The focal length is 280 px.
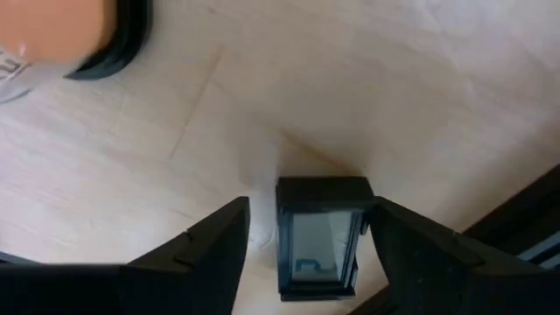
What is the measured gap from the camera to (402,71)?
84mm

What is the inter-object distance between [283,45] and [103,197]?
0.092 m

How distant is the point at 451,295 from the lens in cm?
6.3

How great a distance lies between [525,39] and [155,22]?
0.102 meters

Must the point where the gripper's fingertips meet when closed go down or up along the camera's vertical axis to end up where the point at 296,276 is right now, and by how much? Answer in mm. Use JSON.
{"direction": "down", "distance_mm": 28}

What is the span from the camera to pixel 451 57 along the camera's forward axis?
0.269 ft

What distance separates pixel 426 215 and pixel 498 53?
6.7 cm

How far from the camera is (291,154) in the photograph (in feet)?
0.334

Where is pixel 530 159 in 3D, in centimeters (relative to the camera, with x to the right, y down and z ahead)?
(9.1, 0.0, 10.4)

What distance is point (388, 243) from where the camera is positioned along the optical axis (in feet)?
0.298

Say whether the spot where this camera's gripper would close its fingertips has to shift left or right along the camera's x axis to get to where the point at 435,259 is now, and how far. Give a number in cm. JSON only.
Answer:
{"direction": "right", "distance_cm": 2.6}

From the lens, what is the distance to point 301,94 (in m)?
0.088

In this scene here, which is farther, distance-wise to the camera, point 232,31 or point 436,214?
point 436,214

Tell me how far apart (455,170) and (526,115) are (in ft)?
0.090

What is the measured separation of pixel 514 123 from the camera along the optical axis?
95 mm

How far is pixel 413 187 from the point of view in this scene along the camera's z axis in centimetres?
11.1

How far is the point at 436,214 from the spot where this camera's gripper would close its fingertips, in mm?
56

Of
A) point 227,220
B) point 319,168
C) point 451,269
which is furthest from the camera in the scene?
point 319,168

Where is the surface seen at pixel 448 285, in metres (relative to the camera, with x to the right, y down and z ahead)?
(0.038, 0.028, 0.064)

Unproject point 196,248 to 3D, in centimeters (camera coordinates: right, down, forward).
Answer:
(-2.0, 2.0, 6.6)

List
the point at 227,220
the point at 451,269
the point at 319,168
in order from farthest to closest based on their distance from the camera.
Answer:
the point at 319,168, the point at 227,220, the point at 451,269

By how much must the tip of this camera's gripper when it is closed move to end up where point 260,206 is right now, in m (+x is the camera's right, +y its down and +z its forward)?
(-0.019, 0.000, 0.007)

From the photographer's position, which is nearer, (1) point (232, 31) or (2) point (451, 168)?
(1) point (232, 31)

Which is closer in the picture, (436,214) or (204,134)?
(204,134)

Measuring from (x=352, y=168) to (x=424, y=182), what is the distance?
1.18 inches

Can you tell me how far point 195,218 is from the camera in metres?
0.121

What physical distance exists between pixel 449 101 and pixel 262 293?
0.129 meters
